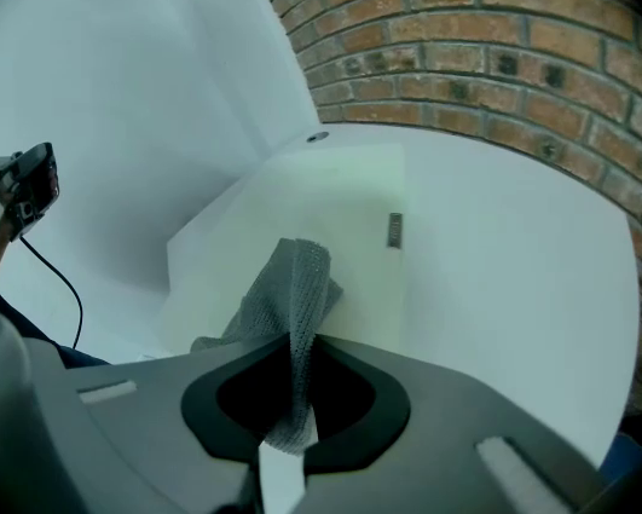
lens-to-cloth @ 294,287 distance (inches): 3.9
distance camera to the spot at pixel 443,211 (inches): 8.1
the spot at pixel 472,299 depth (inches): 5.6
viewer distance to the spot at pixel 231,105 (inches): 14.2
